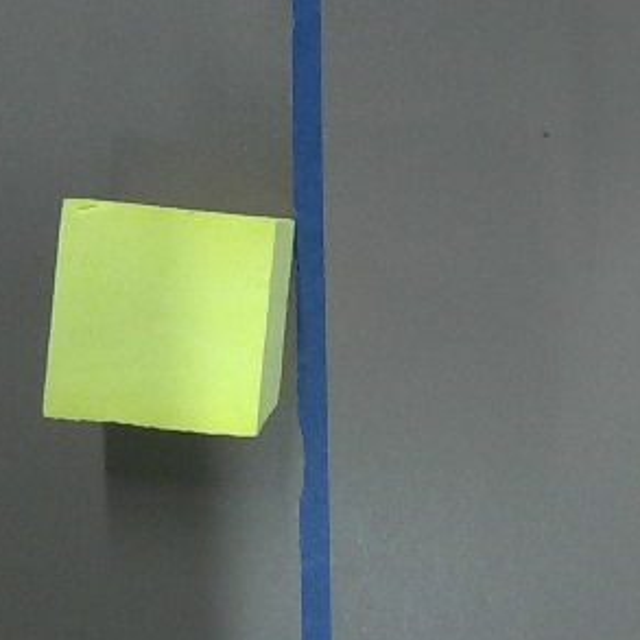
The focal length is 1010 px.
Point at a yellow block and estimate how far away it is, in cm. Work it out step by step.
Location: (169, 317)
Edges: (158, 426), (179, 210)
Size in the image = sqrt((179 - 158)^2 + (426 - 210)^2) = 217 px
True size: about 6.1 cm
Depth = focal length * true size / size in the image = 1010 * 6.1 / 217 = 28.4 cm
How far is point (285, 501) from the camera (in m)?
0.346
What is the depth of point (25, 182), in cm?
34.2
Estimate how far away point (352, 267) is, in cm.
34.5
